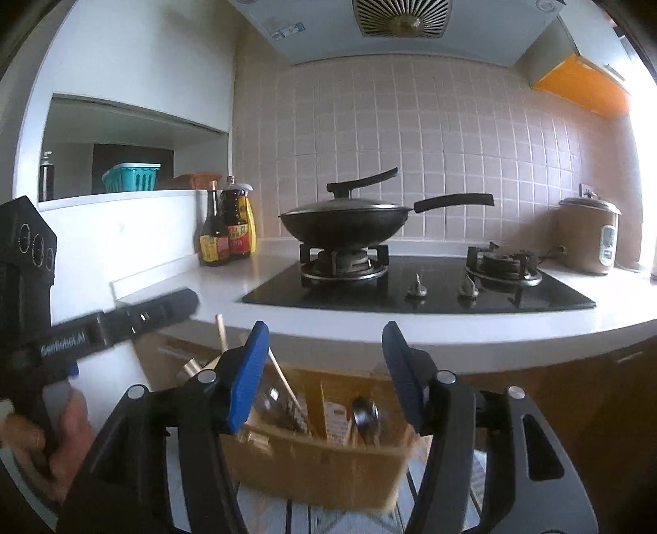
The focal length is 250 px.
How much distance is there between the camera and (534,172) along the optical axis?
651mm

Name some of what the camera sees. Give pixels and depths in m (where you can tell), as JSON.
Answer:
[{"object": "rice cooker", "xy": [587, 238]}, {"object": "white counter", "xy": [410, 328], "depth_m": 0.329}, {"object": "metal spoon", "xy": [364, 415], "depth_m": 0.175}, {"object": "black gas hob", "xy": [418, 287], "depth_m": 0.409}, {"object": "lidded black wok", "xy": [345, 222], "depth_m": 0.478}]

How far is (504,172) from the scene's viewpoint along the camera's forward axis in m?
0.69

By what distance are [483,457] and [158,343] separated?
60.7 centimetres

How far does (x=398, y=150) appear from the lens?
2.532ft

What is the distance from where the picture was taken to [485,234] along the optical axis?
76.4 cm

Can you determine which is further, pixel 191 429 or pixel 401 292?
pixel 401 292

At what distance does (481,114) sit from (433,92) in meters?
0.19

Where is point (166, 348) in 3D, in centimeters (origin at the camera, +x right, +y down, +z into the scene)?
(-34.1, 17.2, 43.5)

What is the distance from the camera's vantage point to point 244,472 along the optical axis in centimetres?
18.9

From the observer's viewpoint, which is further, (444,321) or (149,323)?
(444,321)

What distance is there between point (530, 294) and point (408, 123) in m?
0.67

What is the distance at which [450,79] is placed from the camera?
64.7 cm

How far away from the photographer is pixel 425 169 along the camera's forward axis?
765 millimetres

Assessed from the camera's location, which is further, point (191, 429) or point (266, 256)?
point (266, 256)

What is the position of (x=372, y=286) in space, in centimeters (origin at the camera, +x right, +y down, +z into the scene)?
(9.0, 3.8, 50.4)

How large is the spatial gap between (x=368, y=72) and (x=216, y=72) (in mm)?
591

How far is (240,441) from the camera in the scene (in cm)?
15.7
